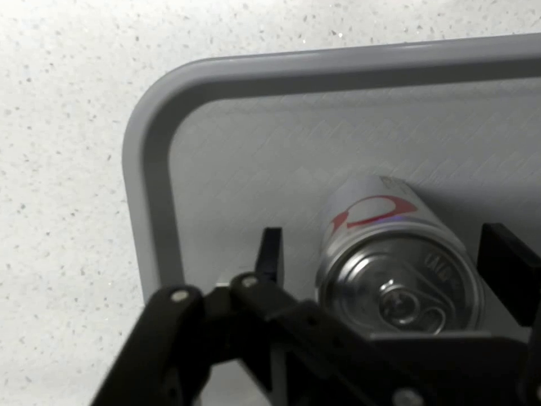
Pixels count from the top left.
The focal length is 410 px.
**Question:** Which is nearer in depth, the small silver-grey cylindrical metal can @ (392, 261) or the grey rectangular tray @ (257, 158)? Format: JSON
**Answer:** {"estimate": "small silver-grey cylindrical metal can"}

